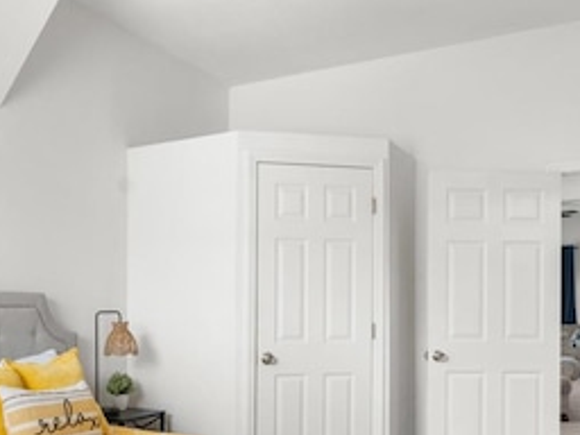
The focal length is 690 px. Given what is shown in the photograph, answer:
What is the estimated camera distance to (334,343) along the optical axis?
4186mm

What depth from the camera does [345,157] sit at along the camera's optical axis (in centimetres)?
433

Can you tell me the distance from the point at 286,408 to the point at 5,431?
1.90m

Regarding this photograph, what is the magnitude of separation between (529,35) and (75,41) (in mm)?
2848

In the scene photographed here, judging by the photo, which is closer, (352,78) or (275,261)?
(275,261)

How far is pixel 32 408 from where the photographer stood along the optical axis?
2531 mm

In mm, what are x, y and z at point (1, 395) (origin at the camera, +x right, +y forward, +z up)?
(-1141, 2558, -699)

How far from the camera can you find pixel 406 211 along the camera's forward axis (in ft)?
16.2

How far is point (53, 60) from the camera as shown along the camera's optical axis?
3.86 meters

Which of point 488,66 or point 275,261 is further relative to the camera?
point 488,66

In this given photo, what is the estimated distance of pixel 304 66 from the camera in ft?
17.1

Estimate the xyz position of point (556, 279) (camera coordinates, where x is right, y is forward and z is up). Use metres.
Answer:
(1.63, 4.57, -0.41)

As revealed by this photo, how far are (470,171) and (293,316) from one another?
4.77 ft

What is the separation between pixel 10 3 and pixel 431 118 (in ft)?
9.47

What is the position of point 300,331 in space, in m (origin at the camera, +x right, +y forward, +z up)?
(0.05, 4.12, -0.69)

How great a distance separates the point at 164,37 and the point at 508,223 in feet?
8.20

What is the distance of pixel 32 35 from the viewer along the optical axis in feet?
11.1

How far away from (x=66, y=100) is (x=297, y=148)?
136 cm

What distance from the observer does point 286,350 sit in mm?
4082

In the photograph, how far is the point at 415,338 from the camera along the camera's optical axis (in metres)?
4.83
